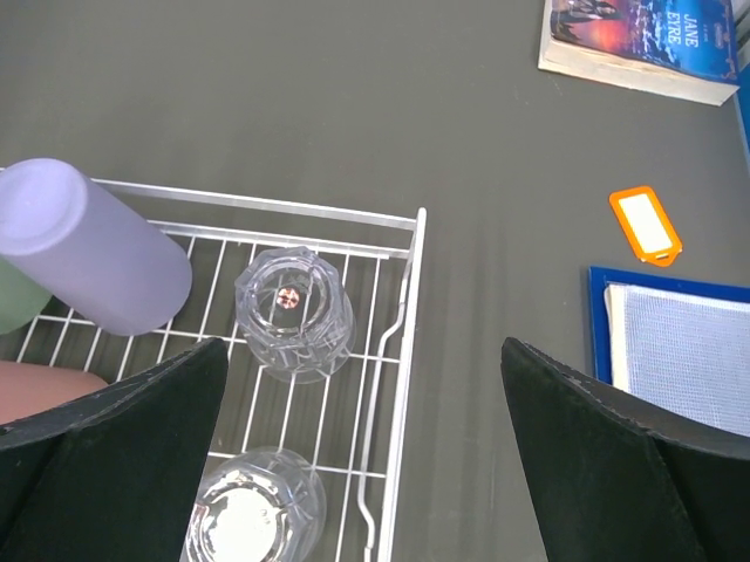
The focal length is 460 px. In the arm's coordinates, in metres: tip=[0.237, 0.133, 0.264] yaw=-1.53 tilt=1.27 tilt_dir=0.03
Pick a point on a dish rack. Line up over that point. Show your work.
Dish rack: pixel (342, 422)
Spot straight below the gripper: (361, 427)
Gap right in the picture ≈ -0.015 m
Gap up in the picture ≈ 0.005 m
Picture right, in the arm's axes = (cos(yaw), sin(yaw)) = (cos(-1.53), sin(-1.53)) = (0.041, -0.999)
Picture up, in the arm's axes = (-sin(yaw), cos(yaw)) = (0.999, 0.041)
Move = gap right × picture right + gap up × picture up = -0.015 × (0.041, -0.999) + 0.005 × (0.999, 0.041) = (0.004, 0.015) m
Goal = tip + move = (0.237, 0.133) + (0.004, 0.015) = (0.241, 0.148) m
Distance to move = √(0.004² + 0.015²) = 0.016 m
Already lined up (within 0.02 m)? 0.016 < 0.02, so yes
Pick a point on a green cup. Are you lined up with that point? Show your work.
Green cup: pixel (25, 299)
Spot straight below the gripper: (361, 427)
Gap right in the picture ≈ -0.267 m
Gap up in the picture ≈ 0.091 m
Picture right, in the arm's axes = (cos(yaw), sin(yaw)) = (cos(-1.53), sin(-1.53)) = (0.041, -0.999)
Picture up, in the arm's axes = (-sin(yaw), cos(yaw)) = (0.999, 0.041)
Move = gap right × picture right + gap up × picture up = -0.267 × (0.041, -0.999) + 0.091 × (0.999, 0.041) = (0.080, 0.270) m
Goal = tip + move = (0.237, 0.133) + (0.080, 0.270) = (0.317, 0.403) m
Distance to move = √(0.080² + 0.270²) = 0.282 m
Lined up (within 0.02 m)? 0.282 ≥ 0.02, so no
